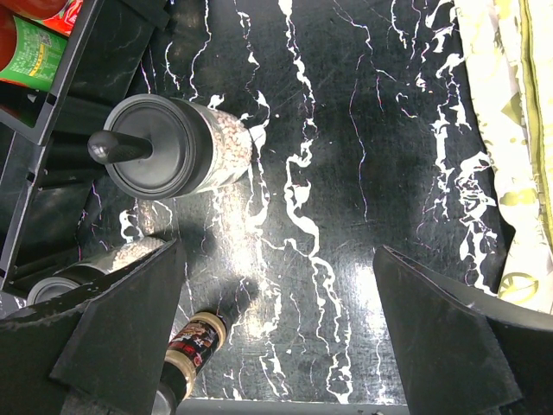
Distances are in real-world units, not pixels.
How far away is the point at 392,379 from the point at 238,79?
0.30m

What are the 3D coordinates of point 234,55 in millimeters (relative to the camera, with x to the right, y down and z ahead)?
(-38, -130, 283)

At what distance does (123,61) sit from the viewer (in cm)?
27.9

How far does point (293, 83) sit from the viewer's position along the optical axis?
0.28 m

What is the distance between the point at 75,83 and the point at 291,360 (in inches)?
11.51

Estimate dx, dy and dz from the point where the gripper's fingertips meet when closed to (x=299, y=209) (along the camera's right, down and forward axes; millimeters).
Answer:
(18, -21, 143)

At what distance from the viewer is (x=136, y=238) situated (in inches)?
13.07

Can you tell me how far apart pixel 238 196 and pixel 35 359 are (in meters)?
0.24

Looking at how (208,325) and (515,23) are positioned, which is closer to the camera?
(515,23)

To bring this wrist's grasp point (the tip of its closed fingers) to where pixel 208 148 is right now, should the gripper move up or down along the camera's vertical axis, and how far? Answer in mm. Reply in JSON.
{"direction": "up", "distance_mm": 57}

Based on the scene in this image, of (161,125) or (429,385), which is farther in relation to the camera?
(161,125)

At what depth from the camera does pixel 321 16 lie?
26.4cm

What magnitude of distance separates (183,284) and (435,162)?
250 mm

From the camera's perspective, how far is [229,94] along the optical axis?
0.29 metres

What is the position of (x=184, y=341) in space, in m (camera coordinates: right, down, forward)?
(-0.079, 0.108, 0.279)

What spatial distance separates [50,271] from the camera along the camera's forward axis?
1.037 feet

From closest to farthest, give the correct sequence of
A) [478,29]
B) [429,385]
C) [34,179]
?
[429,385]
[478,29]
[34,179]

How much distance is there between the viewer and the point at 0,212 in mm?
358

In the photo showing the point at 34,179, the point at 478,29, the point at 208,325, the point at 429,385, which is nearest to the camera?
the point at 429,385

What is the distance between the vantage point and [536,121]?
0.21 meters

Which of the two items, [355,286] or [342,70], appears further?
[355,286]

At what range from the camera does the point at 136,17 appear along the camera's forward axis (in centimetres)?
26.3

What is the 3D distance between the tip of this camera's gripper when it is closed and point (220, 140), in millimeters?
105

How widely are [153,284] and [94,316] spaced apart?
36 mm

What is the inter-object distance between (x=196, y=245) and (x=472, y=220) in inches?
9.35

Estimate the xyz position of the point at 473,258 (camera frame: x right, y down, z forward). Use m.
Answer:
(0.154, 0.038, 0.269)

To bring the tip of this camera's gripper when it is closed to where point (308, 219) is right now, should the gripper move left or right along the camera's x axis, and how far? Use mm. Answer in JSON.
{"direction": "right", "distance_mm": 27}
